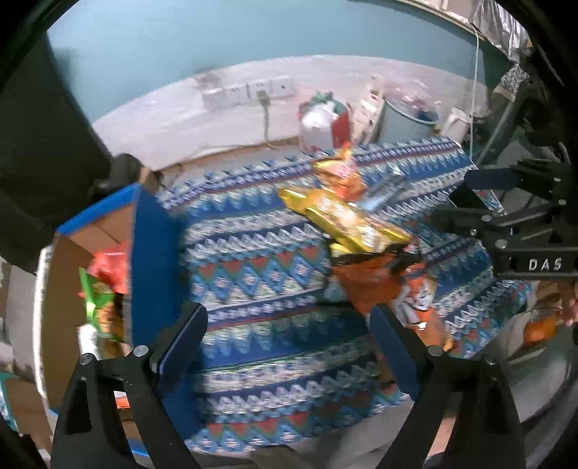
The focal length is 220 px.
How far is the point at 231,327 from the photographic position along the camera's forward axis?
0.244 metres

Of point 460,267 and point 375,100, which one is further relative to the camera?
point 375,100

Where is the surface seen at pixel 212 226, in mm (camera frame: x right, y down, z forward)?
(-108, -25, 306)

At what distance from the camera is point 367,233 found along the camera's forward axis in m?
0.251

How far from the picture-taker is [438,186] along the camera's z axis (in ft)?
1.149

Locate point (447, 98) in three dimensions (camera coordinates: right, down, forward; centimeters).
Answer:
(79.5, -72.5, 70.8)

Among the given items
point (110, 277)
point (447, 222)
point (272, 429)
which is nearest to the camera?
point (447, 222)

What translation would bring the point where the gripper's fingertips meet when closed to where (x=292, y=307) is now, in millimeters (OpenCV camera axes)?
(5, 45, 136)

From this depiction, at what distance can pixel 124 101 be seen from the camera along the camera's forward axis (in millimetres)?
526

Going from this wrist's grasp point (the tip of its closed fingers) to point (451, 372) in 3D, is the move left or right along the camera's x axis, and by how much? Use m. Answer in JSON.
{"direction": "right", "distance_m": 0.056}

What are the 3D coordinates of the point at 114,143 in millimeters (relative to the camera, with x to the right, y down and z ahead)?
(-746, -430, 664)

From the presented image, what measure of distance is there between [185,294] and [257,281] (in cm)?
10.0

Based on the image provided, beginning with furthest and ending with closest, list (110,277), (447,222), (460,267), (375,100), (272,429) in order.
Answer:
(375,100) > (460,267) > (110,277) > (272,429) > (447,222)

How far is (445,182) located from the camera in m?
0.353

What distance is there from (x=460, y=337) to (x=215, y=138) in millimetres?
995

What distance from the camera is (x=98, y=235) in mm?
273

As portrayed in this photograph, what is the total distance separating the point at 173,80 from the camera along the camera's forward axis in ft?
1.781

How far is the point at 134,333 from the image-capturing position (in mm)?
148

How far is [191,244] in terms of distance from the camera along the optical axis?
299 millimetres

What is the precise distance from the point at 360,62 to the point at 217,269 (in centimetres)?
86.3

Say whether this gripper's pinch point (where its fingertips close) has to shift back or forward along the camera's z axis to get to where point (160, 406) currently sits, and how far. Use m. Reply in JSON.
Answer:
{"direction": "back", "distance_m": 0.088}

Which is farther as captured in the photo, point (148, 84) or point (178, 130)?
point (178, 130)

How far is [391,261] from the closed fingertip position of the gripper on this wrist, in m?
0.123

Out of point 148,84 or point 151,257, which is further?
point 148,84

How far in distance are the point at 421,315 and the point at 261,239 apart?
224mm

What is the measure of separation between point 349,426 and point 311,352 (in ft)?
0.348

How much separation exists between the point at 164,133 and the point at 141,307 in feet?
2.744
